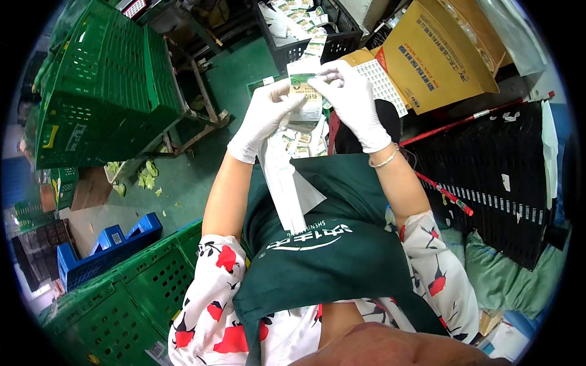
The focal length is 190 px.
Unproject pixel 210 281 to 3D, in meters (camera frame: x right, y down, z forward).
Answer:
(-0.107, 0.135, 0.212)

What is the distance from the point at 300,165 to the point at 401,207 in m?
0.289

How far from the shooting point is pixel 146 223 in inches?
47.18

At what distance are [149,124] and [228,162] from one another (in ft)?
1.625

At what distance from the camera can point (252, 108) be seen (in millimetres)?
283

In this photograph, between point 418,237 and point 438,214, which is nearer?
point 418,237

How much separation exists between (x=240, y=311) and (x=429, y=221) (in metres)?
0.344

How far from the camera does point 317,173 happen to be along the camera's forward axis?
0.500 m

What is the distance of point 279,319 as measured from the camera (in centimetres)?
18.0

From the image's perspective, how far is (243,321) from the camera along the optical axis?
0.574ft

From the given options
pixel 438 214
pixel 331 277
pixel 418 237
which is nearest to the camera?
pixel 331 277

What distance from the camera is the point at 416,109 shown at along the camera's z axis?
64.0cm

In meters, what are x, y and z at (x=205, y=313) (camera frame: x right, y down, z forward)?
(-0.101, 0.160, 0.169)

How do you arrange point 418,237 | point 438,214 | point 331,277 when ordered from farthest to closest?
point 438,214 > point 418,237 > point 331,277

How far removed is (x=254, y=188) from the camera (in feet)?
1.728

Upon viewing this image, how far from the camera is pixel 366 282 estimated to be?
194 millimetres

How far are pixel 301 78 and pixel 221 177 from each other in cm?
21.8

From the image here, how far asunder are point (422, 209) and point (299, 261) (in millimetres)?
262

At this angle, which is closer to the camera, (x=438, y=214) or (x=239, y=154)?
(x=239, y=154)

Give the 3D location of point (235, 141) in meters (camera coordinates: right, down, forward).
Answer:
(-0.090, -0.066, 0.298)

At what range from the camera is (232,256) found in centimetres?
28.4

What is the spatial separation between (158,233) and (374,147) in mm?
1612
